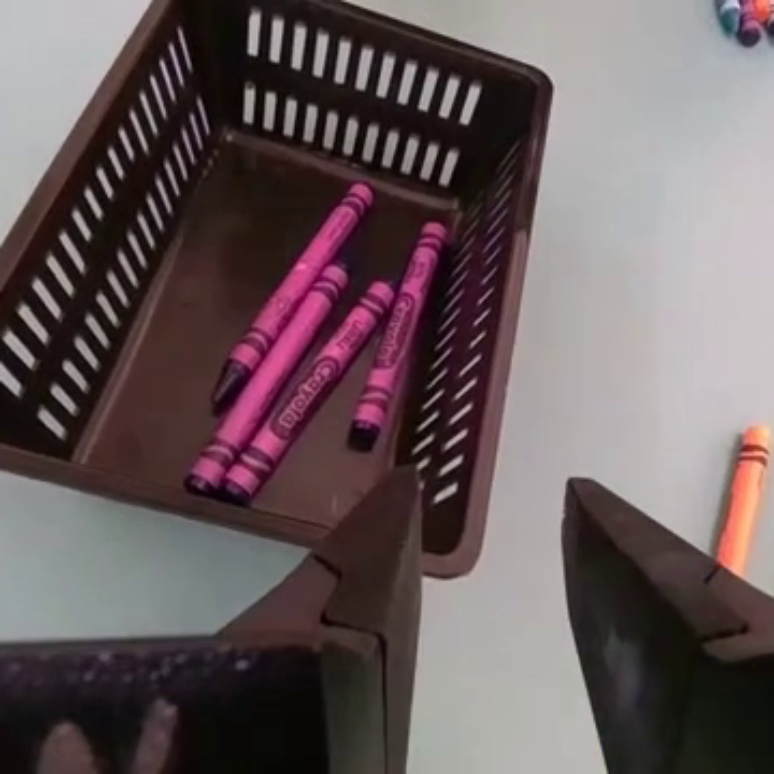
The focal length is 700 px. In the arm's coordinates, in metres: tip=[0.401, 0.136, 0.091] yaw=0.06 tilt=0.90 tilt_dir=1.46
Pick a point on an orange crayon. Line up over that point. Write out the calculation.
Orange crayon: pixel (755, 450)
Spot straight below the gripper: (449, 569)
Offset right in the image ≈ 0.114 m
Offset up in the image ≈ 0.058 m
Image right, in the arm's axes = (cos(yaw), sin(yaw)) = (cos(0.06), sin(0.06)) = (0.998, 0.060)
Image up, in the arm's axes = (-sin(yaw), cos(yaw)) = (-0.060, 0.998)
Move = offset right × image right + offset up × image up = 0.114 × (0.998, 0.060) + 0.058 × (-0.060, 0.998) = (0.110, 0.065) m
Target = tip + move = (0.401, 0.136) + (0.110, 0.065) = (0.511, 0.201) m
Distance to move = √(0.110² + 0.065²) = 0.128 m
Lined up already (within 0.02 m)? 0.128 ≥ 0.02, so no
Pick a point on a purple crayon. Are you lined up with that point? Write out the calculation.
Purple crayon: pixel (254, 345)
Spot straight below the gripper: (449, 569)
Offset right in the image ≈ -0.048 m
Offset up in the image ≈ 0.072 m
Image right, in the arm's axes = (cos(yaw), sin(yaw)) = (cos(0.06), sin(0.06)) = (0.998, 0.060)
Image up, in the arm's axes = (-sin(yaw), cos(yaw)) = (-0.060, 0.998)
Move = offset right × image right + offset up × image up = -0.048 × (0.998, 0.060) + 0.072 × (-0.060, 0.998) = (-0.052, 0.069) m
Target = tip + move = (0.401, 0.136) + (-0.052, 0.069) = (0.349, 0.205) m
Distance to move = √((-0.052)² + 0.069²) = 0.086 m
Lined up (within 0.02 m)? 0.086 ≥ 0.02, so no
